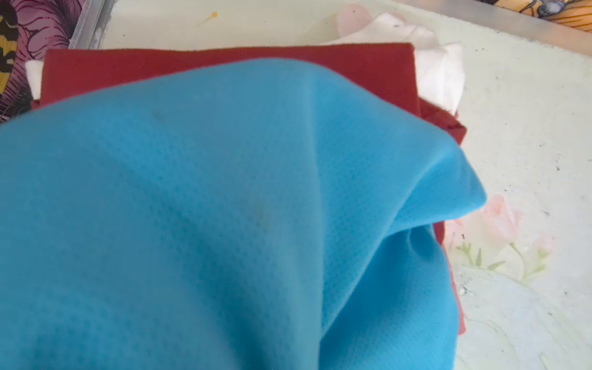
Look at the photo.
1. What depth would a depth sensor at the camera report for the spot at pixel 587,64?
28.2 centimetres
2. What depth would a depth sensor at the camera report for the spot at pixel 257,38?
24.3 centimetres
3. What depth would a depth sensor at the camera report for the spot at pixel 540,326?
24.0 centimetres
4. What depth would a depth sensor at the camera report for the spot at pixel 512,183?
25.6 centimetres
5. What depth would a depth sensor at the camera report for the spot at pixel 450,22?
27.1 centimetres
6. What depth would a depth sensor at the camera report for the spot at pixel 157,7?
23.5 centimetres
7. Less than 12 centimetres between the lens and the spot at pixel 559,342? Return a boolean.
False
